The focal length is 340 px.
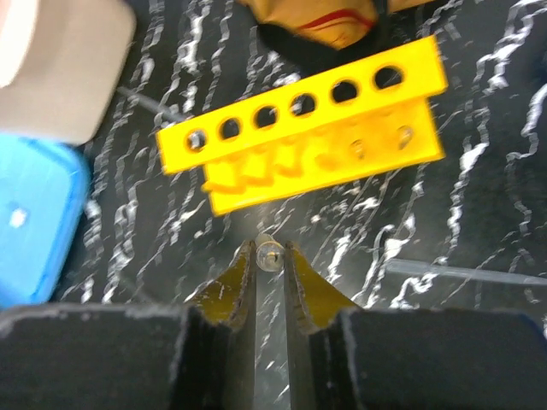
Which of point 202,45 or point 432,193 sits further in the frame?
point 202,45

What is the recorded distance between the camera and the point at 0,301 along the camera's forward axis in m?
0.458

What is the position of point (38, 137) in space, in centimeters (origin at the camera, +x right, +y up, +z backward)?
(-26.7, 8.0, -37.1)

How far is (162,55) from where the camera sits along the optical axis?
0.397 m

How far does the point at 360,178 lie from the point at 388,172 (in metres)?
0.027

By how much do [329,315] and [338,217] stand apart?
0.887 ft

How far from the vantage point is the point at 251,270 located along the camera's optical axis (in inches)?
4.33

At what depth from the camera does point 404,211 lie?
319 mm

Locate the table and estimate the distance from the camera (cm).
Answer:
(461, 272), 30.5 cm

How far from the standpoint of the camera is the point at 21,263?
455mm

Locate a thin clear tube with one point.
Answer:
[270,252]

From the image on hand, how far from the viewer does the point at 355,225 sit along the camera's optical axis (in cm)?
33.3

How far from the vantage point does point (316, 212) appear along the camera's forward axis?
0.344m

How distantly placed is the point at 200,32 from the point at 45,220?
0.316 meters

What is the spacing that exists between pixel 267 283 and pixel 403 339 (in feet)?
1.102

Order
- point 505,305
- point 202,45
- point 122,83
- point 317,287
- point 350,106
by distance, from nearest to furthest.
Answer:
point 317,287
point 350,106
point 505,305
point 202,45
point 122,83

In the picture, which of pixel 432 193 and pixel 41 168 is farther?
pixel 41 168

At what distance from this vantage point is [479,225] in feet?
0.987

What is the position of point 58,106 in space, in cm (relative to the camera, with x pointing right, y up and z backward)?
(-23.8, 11.2, -36.1)
